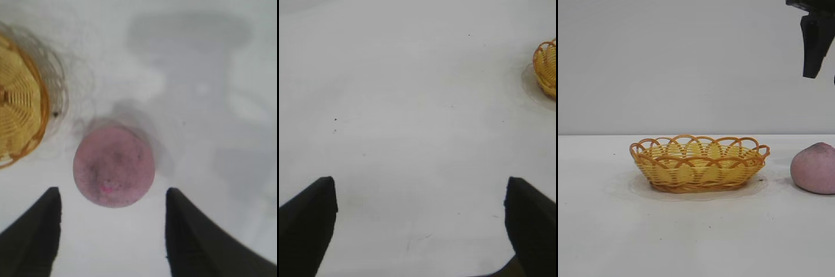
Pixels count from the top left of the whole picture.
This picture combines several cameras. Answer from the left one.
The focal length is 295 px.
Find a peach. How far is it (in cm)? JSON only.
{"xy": [113, 167], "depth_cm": 20.4}
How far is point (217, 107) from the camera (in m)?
0.220
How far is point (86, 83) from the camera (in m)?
0.237
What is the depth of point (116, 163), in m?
0.204
